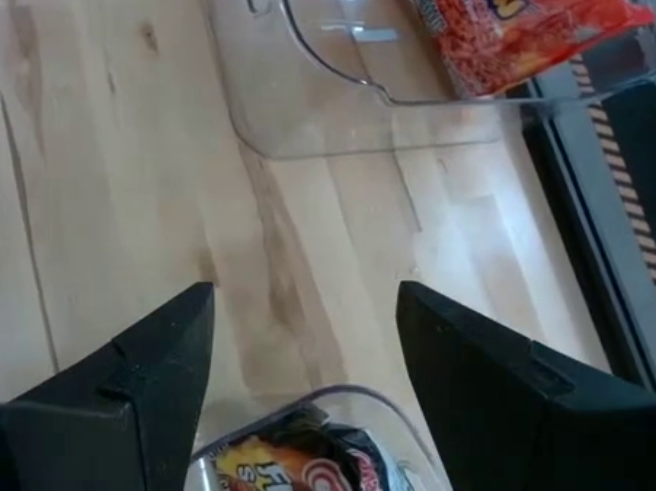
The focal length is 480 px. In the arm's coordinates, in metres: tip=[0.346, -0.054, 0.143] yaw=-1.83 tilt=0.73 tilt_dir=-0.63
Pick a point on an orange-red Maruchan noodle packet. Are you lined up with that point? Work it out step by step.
Orange-red Maruchan noodle packet: pixel (512, 18)
Spot straight below the gripper: (203, 349)
Offset right in the image ≈ 0.183 m
Offset up in the image ≈ 0.209 m
Image right, in the arm's axes = (cos(yaw), sin(yaw)) = (cos(-1.83), sin(-1.83)) = (-0.256, -0.967)
Image up, in the arm's axes = (-sin(yaw), cos(yaw)) = (0.967, -0.256)
Move = offset right * image right + offset up * image up = 0.183 * (-0.256, -0.967) + 0.209 * (0.967, -0.256) = (0.155, -0.230) m
Goal = tip + move = (0.346, -0.054) + (0.155, -0.230) = (0.501, -0.284) m
Length of the move = sqrt(0.155^2 + (-0.230)^2) = 0.277 m
Lined up (within 0.02 m)? 0.277 >= 0.02, so no
